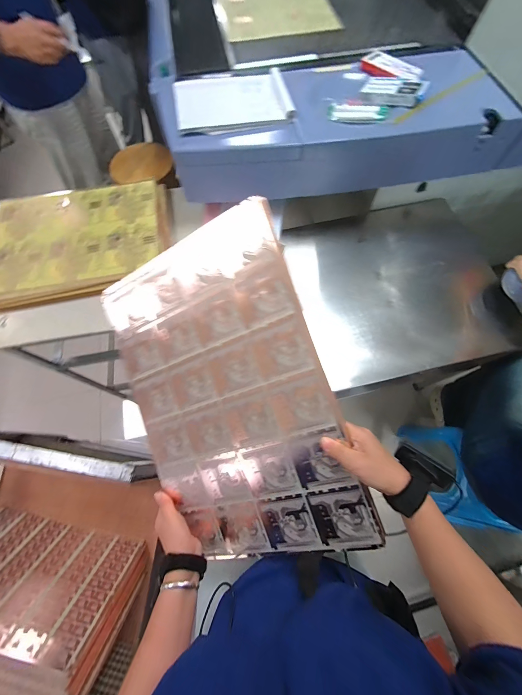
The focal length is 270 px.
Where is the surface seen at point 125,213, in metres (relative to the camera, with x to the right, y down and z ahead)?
(-0.425, -0.421, 0.832)

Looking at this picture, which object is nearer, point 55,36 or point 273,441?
point 273,441

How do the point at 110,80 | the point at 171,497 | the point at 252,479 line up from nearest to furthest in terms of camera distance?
the point at 252,479 < the point at 171,497 < the point at 110,80

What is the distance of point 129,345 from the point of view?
0.494 metres

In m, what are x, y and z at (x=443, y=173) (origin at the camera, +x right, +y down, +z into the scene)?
(0.547, -0.522, 0.793)

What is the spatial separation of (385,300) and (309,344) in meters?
0.562

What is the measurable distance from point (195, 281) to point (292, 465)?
32.8 cm

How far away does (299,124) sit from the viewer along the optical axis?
0.702 m

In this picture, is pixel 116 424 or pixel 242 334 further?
pixel 116 424

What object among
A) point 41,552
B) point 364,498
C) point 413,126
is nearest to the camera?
point 364,498

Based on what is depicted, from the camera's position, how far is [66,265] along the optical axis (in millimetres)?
764

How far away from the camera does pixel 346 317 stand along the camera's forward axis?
32.21 inches

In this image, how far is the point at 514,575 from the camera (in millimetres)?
1081

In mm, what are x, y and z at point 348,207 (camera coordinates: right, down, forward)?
(318, -507, 961)

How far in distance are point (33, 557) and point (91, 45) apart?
191.5cm

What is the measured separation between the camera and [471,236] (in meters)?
1.129

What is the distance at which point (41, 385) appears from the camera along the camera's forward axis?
1504 mm

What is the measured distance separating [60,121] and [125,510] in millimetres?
1353

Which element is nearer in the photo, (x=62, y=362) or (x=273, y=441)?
(x=273, y=441)

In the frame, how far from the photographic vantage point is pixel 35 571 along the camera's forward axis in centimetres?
73.9

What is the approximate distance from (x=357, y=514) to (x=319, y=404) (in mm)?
158

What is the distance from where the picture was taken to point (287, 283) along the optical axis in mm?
388

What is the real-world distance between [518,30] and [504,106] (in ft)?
0.638
